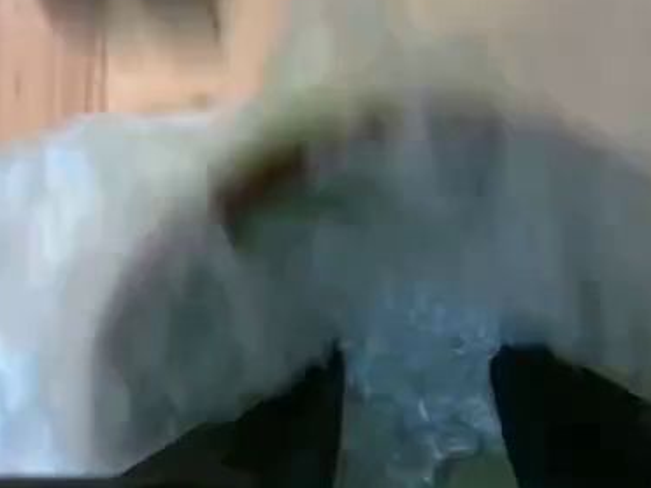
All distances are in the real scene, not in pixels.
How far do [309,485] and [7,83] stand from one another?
0.22 metres

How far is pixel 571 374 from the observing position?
80 mm

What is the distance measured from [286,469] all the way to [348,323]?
0.177 feet

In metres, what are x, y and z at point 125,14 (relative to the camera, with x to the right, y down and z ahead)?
(-0.076, -0.087, 0.227)

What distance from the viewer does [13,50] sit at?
231 mm

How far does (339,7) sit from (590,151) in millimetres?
103

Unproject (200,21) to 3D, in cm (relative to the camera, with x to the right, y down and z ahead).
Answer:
(-4.6, -8.3, 22.0)

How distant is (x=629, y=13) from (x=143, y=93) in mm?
174

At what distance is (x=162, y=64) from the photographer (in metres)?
0.22

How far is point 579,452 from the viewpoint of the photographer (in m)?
0.07

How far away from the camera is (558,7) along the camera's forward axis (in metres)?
0.20

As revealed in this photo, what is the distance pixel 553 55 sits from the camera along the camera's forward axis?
190mm

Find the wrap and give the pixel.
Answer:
(420, 366)

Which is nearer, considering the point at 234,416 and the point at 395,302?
the point at 234,416

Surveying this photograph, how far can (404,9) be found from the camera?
20.6cm

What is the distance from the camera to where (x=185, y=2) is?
22.3 centimetres

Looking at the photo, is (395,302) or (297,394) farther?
(395,302)

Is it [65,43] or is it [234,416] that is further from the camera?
[65,43]
